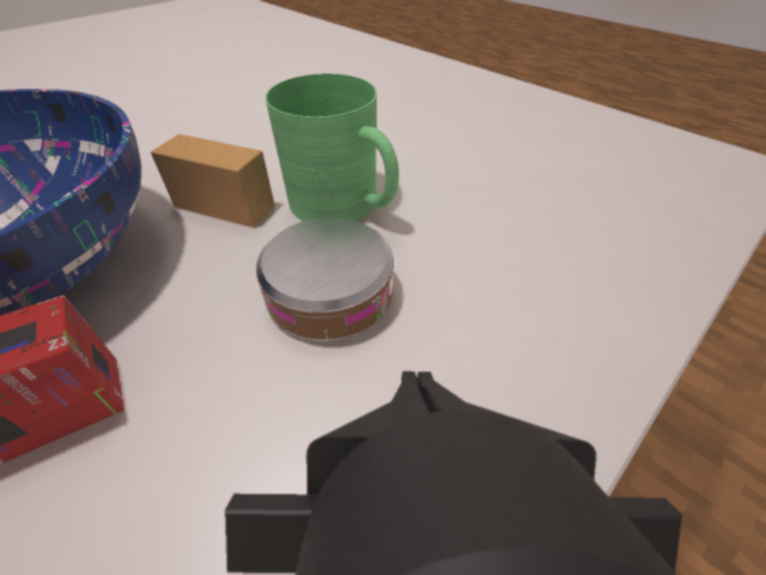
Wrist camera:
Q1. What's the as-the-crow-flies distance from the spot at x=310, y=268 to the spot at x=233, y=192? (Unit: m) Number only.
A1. 0.111

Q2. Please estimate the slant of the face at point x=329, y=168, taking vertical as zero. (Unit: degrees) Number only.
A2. 1

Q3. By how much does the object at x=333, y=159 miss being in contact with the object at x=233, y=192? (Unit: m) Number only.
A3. 0.010

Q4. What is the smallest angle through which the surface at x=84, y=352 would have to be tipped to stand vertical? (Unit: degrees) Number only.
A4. 0

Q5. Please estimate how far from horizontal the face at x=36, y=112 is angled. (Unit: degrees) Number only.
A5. 80

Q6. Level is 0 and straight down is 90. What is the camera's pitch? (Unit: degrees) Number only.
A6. 46

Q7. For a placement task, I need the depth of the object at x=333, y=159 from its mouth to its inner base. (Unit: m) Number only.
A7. 0.086

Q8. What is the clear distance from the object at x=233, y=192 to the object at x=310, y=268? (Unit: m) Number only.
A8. 0.055

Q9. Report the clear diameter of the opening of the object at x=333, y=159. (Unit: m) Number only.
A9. 0.076

